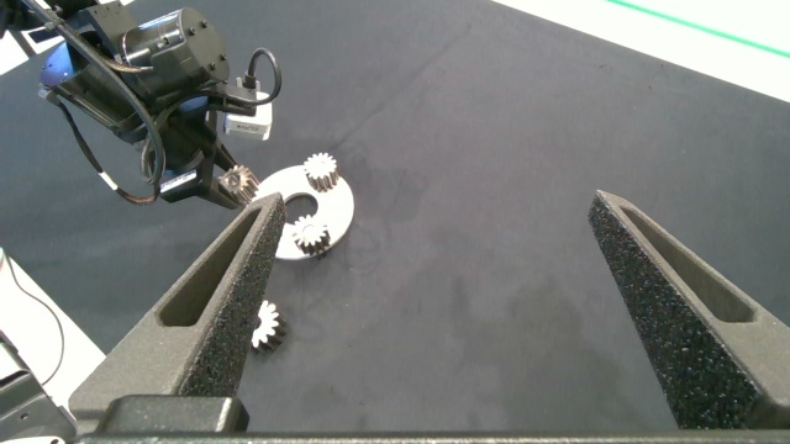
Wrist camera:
(1) How wide must the gripper open to fit around the small gear at (322, 173)? No need to be exact. Reply in plain English.
Solution: Probably around 39mm.
(2) Determine the physical width of the smaller gear at (311, 233). No need to be exact. Reply in plain English.
Solution: About 40mm, judging by the image.
(3) I want to know how far the smaller gear at (311, 233) is from the camera. No need to be exact. Reply in plain English.
Solution: Approximately 456mm.
